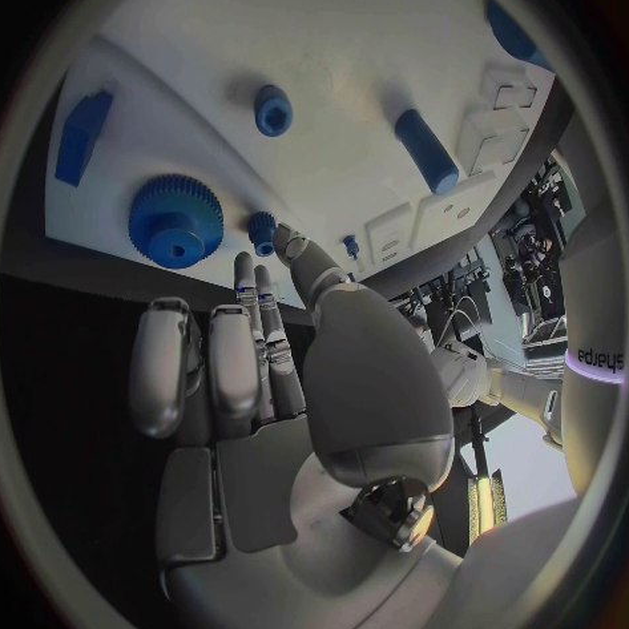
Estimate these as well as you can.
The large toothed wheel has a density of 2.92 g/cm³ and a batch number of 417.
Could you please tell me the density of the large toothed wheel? The density of the large toothed wheel is 2.92 g/cm³.
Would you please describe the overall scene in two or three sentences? A grey robotic hand is reaching towards a pale work surface, with its thumb and fingertips close to a small part. Several blue parts, including toothed wheels and cylindrical pieces, are spread across the surface. Mechanical equipment and another pale robot arm can be seen in the background on the right.
I need to know which of pixel (464, 249) and pixel (198, 181) is farther from the camera. Pixel (464, 249) lies farther out.
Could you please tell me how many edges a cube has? Twelve edges.
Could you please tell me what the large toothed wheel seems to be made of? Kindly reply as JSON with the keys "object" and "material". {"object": "large toothed wheel", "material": "plastic"}
Distance between the blue gear at (174, 220) and pixel (464, 249) please Close to 60.3cm.
